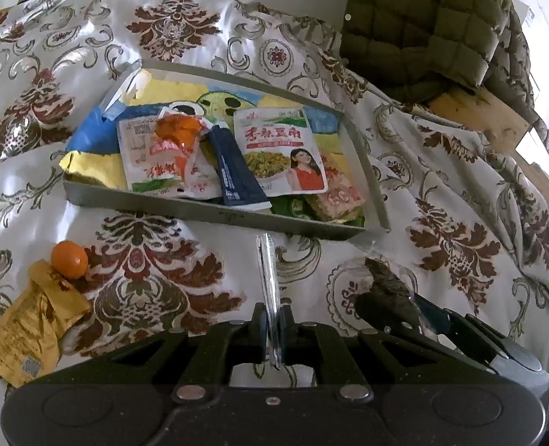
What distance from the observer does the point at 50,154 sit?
0.732 ft

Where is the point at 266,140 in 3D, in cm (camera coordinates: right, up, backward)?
(-1.0, 10.0, -32.6)

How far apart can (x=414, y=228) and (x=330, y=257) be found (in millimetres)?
137

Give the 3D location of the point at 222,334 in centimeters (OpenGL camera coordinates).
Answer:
(-1.8, -3.7, -8.7)

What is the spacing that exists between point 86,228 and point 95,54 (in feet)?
0.93

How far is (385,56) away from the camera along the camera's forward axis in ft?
1.80

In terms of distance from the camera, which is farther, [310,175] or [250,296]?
[310,175]

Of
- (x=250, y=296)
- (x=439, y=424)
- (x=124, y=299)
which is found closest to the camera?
(x=439, y=424)

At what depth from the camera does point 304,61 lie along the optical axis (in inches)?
18.04

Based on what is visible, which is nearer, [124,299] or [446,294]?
[124,299]

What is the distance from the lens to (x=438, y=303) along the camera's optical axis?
0.853 feet

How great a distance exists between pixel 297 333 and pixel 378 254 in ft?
0.74

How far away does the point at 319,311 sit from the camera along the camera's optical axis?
0.23 m

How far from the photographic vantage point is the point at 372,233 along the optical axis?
29.2 centimetres

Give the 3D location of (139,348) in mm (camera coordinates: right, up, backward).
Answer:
(-43, -39, -75)

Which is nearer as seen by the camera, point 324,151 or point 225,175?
point 225,175

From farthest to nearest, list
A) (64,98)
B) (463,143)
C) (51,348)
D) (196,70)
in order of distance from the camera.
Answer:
(463,143) > (196,70) > (64,98) > (51,348)

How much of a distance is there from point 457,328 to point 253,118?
330mm

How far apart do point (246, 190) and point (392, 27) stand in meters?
0.60

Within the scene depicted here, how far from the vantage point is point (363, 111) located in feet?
1.72

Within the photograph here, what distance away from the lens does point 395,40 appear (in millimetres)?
528

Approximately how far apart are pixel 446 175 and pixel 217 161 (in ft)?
1.25

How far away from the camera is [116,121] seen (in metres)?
0.28
